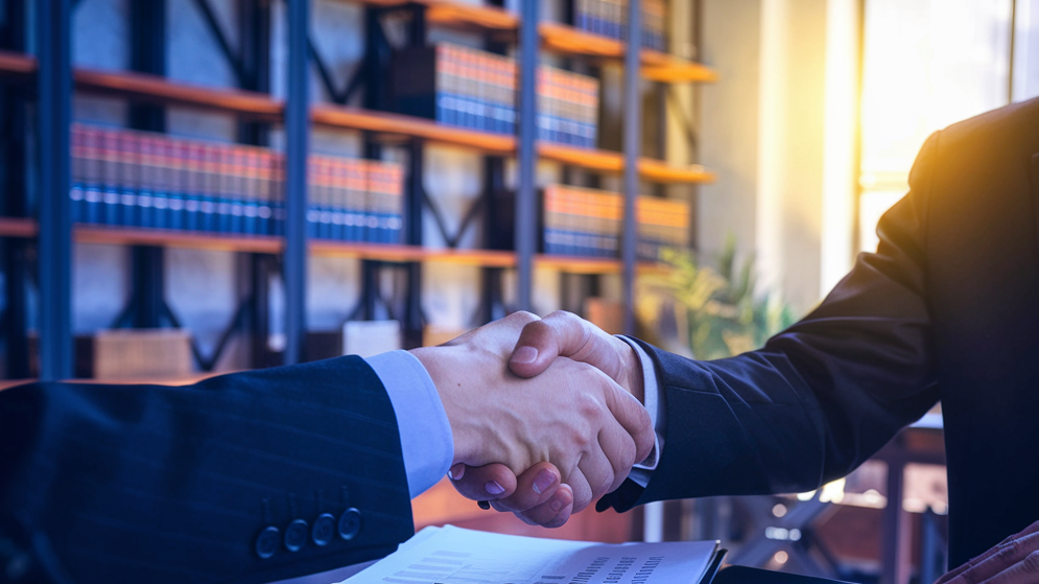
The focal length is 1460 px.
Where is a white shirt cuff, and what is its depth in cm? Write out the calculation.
Position in the image: (416, 418)
Edge pixels: (396, 350), (435, 483)
Span in pixels = √((435 - 396)² + (483 - 350)²) = 139 px
Actual span ≈ 8.9 cm
Depth = focal length × actual span / span in pixels = 1460 × 8.9 / 139 = 93.5 cm
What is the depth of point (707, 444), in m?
1.183
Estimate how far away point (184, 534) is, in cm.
78.1
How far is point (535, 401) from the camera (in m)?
1.082
